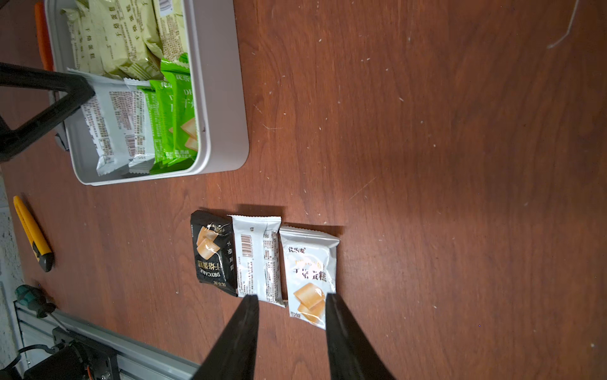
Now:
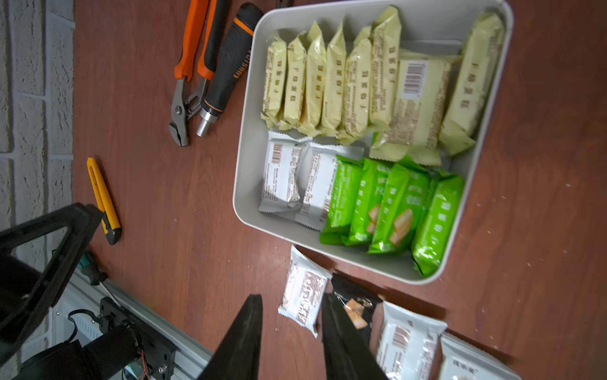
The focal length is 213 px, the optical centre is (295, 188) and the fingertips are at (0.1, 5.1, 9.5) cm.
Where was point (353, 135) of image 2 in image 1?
[139, 66]
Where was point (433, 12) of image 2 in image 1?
out of view
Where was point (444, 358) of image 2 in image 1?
[283, 250]
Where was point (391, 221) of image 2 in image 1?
[177, 128]
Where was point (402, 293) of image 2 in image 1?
[248, 204]
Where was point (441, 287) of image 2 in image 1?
[271, 185]
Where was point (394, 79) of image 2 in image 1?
[146, 1]
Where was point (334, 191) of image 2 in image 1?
[150, 122]
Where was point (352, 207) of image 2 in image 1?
[165, 133]
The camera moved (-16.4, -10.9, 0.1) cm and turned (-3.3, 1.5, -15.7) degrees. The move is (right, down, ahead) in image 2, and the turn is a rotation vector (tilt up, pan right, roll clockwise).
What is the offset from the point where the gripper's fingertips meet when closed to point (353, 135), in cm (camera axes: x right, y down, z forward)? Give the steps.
Same point in image 1: (139, 66)
Lens distortion: small
With the camera's turn undone = (139, 66) rotated by (3.3, -1.5, 15.7) degrees = (167, 5)
Shift in x = 167 - 353 = -186 px
Pixels from centre = 167 - 295 = -128 px
Depth = (focal length × move right - pixels from centre × move ahead) / shift = (213 × (-16.4) - (-128) × 0.1) / (-186) = (-3493.2 - (-12.8)) / (-186) = -3480.4 / (-186) = 18.7 cm
Right of the camera ≈ 5.1 cm
Down from the camera ≈ -4.3 cm
Offset = (right, down, depth) - fingertips = (5.1, -4.3, 18.7) - (0.1, 5.1, 9.5) = (5.0, -9.4, 9.2) cm
If I closed now, would that point be between the fingertips? no
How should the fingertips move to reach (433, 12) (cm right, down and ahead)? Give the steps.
Same point in image 1: out of view, so can't triangulate
Depth ≈ 16.1 cm
Right of the camera ≈ 10.5 cm
Down from the camera ≈ -12.4 cm
Offset = (right, down, depth) - fingertips = (10.5, -12.4, 16.1) - (0.1, 5.1, 9.5) = (10.4, -17.5, 6.6) cm
If I closed now, would that point be between the fingertips? no
